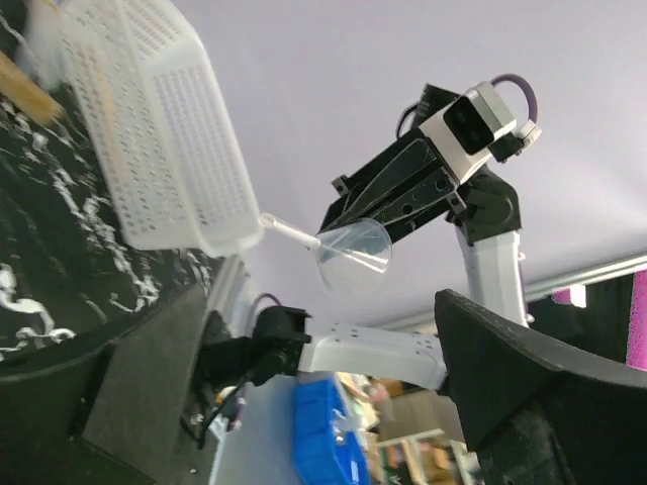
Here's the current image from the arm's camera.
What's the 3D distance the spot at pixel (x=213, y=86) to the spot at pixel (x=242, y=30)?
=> 101 millimeters
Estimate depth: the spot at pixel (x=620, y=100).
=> The depth is 674 millimeters.
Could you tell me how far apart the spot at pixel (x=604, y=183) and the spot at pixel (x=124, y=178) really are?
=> Looks like 801 millimeters.
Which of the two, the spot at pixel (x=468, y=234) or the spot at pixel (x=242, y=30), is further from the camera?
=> The spot at pixel (x=242, y=30) is the more distant one.
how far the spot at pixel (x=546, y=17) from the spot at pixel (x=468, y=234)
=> 458 millimeters or so.
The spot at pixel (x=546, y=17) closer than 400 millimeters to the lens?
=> no
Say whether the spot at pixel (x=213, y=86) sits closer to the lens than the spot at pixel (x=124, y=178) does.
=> no
